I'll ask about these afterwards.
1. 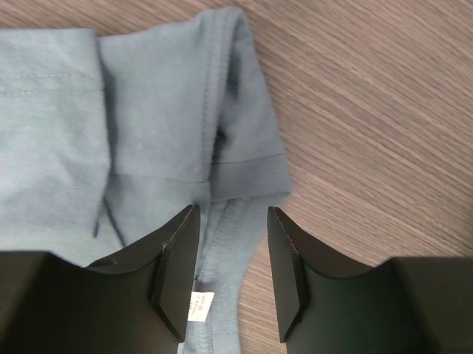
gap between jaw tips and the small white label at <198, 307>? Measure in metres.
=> 0.071 m
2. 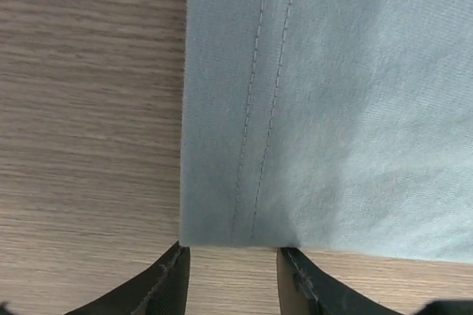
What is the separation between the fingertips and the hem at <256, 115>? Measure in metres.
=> 0.059 m
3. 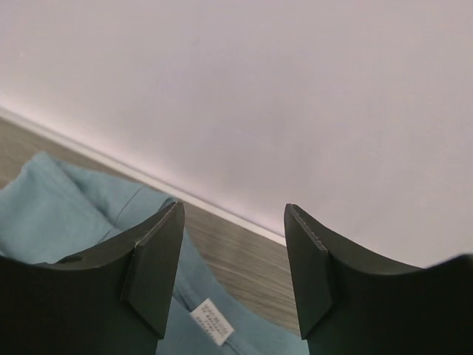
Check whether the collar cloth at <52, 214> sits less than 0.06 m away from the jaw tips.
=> no
